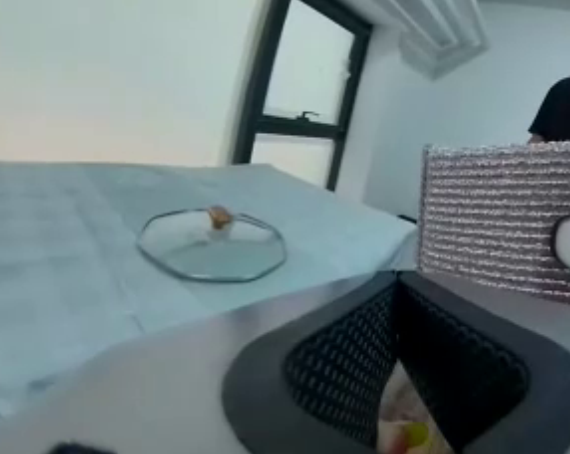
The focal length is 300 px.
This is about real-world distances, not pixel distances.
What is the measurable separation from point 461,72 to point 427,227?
9.750 feet

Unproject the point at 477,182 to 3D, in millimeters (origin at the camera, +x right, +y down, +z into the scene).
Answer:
(97, -18, 133)

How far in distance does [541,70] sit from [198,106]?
2.777 m

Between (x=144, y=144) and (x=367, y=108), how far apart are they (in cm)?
152.4

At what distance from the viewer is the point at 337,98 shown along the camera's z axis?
6.893 feet

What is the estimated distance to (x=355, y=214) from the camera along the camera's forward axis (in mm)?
1016

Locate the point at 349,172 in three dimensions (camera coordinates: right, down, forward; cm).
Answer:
(48.7, -41.2, 230.2)

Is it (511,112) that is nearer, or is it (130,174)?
(130,174)

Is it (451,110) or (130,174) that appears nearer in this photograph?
(130,174)

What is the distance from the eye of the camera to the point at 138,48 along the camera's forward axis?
117.1cm

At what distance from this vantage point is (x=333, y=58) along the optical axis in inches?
74.11

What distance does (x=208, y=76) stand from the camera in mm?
1438

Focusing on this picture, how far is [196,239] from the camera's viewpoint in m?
0.701

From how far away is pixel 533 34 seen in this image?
1.682m

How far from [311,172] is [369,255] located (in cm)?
158.5

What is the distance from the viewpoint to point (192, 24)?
4.100 feet

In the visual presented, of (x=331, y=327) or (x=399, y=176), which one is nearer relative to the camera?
(x=331, y=327)

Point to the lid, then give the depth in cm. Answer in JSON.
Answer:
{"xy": [212, 243], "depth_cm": 69.7}
